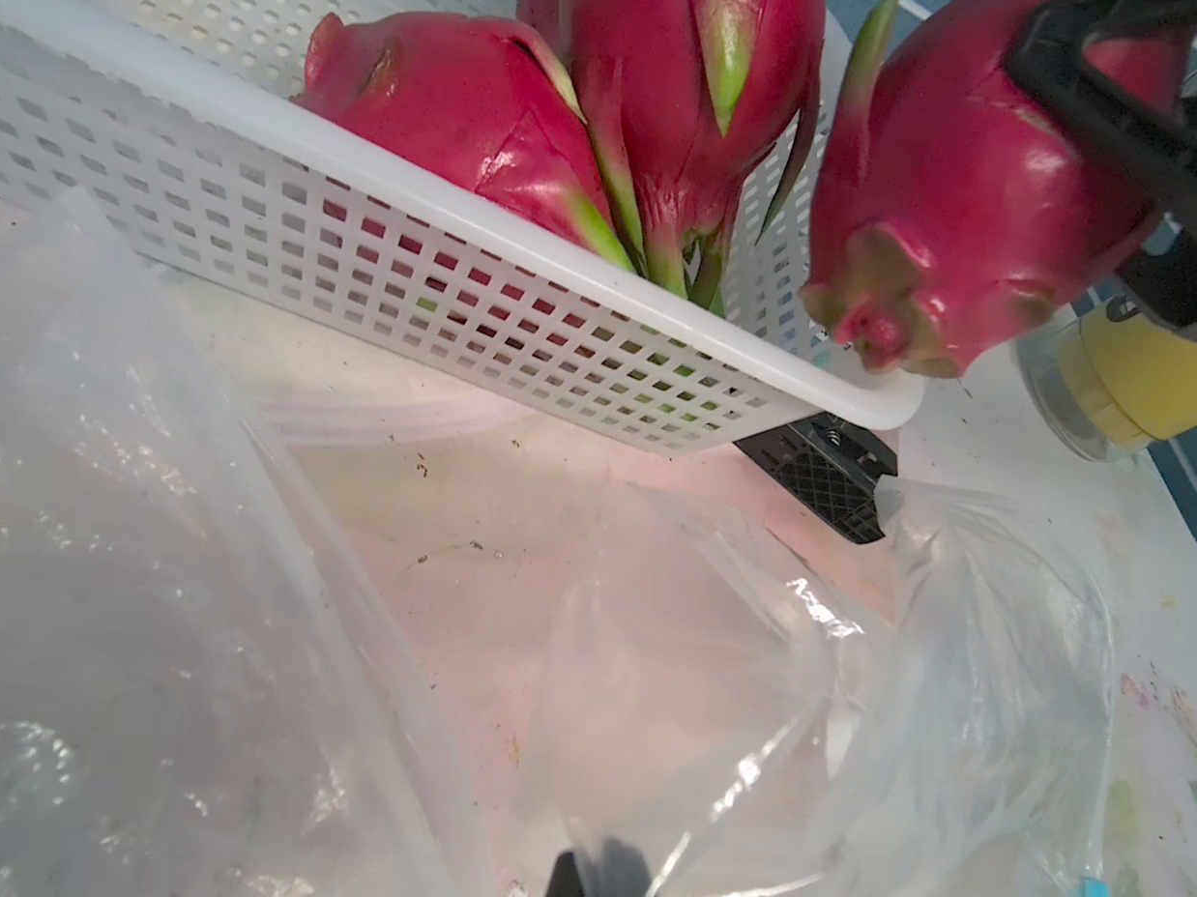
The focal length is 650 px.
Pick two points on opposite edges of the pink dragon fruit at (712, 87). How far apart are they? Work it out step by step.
Actual size ≈ 8.3 cm
Endpoints: (577, 87), (819, 87)
Size in pixels = 819 − 577 = 242 px
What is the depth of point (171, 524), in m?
0.198
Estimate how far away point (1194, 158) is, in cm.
12.7
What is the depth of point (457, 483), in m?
0.248
